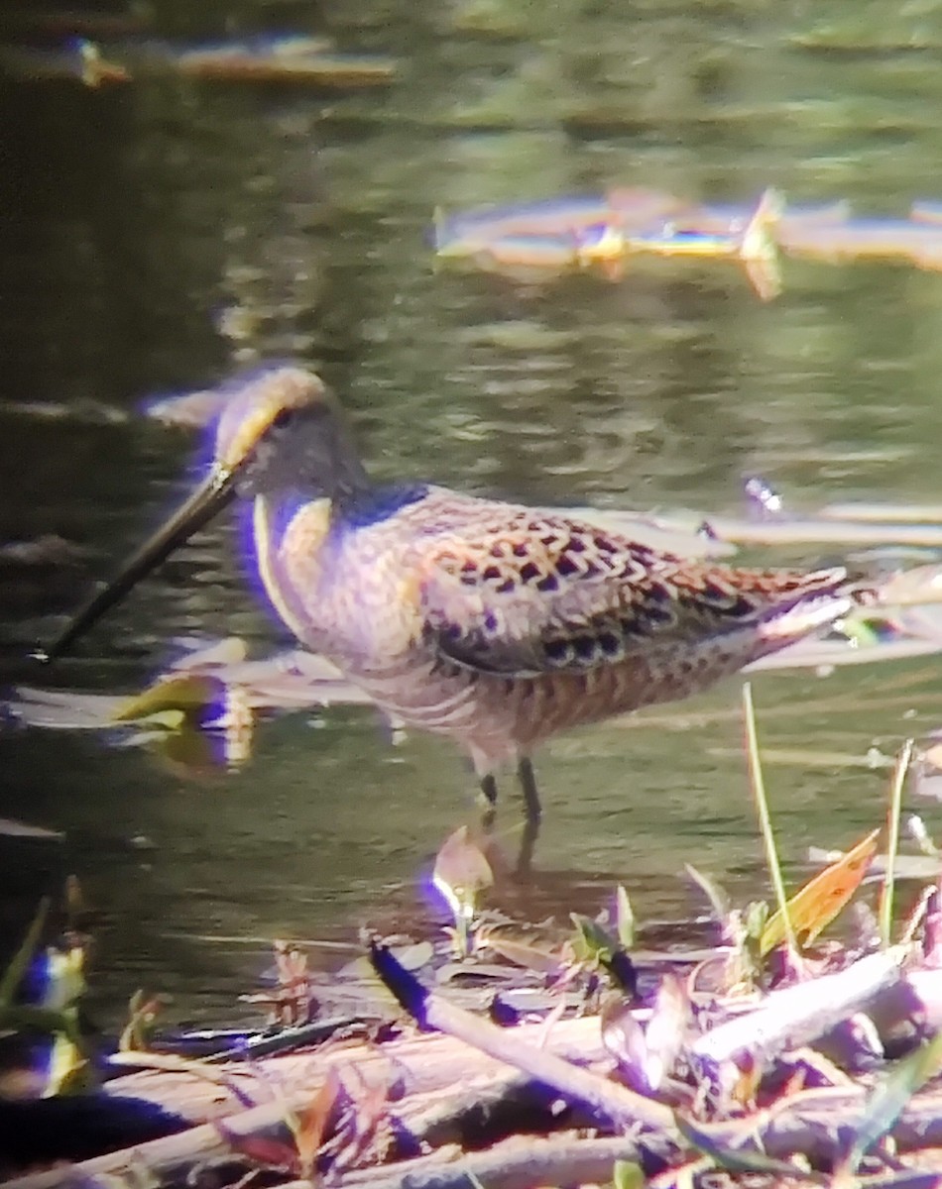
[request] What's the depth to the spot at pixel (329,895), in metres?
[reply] 0.591 meters.
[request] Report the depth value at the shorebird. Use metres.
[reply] 0.582 meters.
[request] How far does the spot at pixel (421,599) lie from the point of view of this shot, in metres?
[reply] 0.583 meters.
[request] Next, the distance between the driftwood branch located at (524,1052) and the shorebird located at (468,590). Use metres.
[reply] 0.118 meters.
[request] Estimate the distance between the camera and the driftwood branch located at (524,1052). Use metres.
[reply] 0.576 meters.
